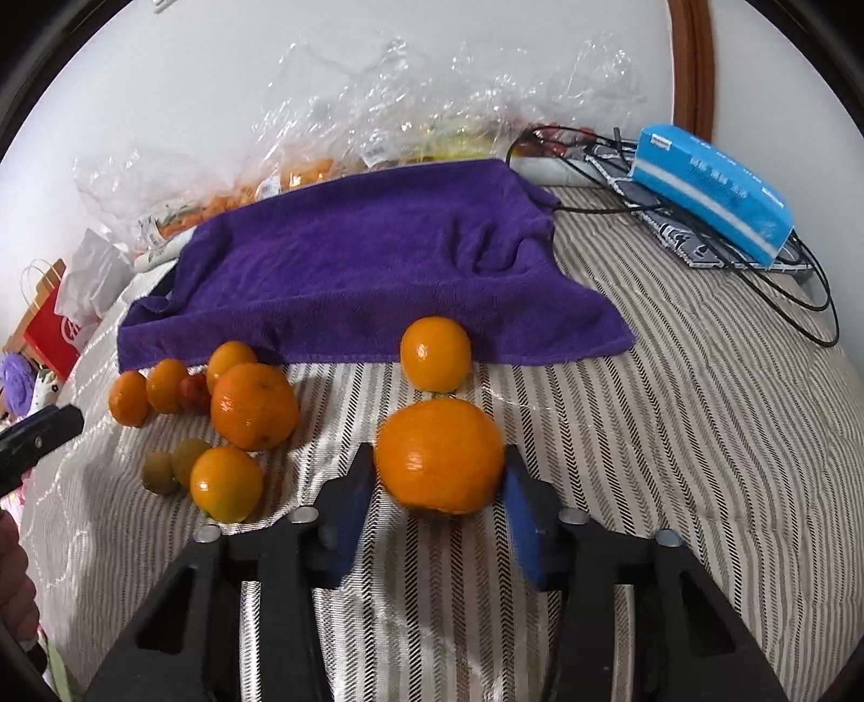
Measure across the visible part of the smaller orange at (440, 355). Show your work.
Real size ≈ 3.1 cm
Opposite edges: (399, 355), (472, 355)
Apparent size = 472 - 399 = 73 px
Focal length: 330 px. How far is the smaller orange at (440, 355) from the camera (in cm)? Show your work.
Distance = focal length · real size / apparent size = 330 · 3.1 / 73 = 14.0 cm
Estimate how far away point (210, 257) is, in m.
0.277
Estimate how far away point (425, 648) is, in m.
0.084
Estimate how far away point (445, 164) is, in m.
0.273
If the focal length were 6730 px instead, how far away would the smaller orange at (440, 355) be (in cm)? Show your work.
Distance = focal length · real size / apparent size = 6730 · 3.1 / 73 = 285.8 cm
